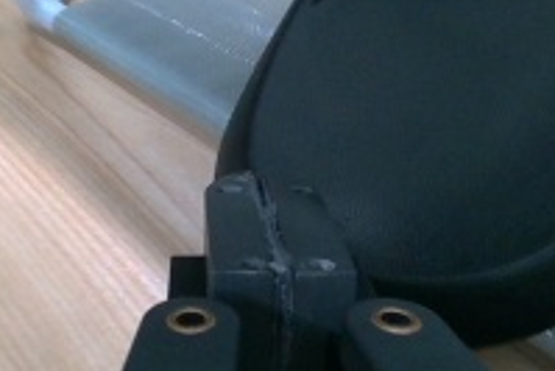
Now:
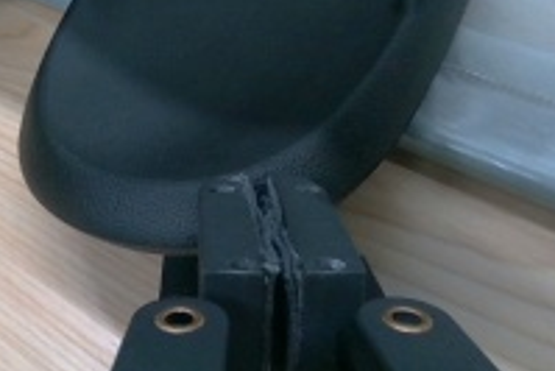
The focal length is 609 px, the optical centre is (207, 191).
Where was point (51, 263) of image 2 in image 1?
out of view
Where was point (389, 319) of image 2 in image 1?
on the gripper
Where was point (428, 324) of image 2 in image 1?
on the gripper
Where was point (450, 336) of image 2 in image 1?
on the gripper
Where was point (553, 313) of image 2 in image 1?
out of view
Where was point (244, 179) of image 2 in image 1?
moved
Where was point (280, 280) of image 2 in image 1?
on the gripper
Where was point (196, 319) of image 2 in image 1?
on the gripper
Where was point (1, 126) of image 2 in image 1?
out of view
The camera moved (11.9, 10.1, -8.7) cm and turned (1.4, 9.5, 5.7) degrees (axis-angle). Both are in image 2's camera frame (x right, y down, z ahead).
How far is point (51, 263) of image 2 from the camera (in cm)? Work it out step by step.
In image 1: out of view, so can't triangulate
Estimated depth ≈ 15.7 cm
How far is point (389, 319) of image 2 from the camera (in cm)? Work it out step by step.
In image 1: it moves with the camera, so can't triangulate
Estimated depth ≈ 7.2 cm
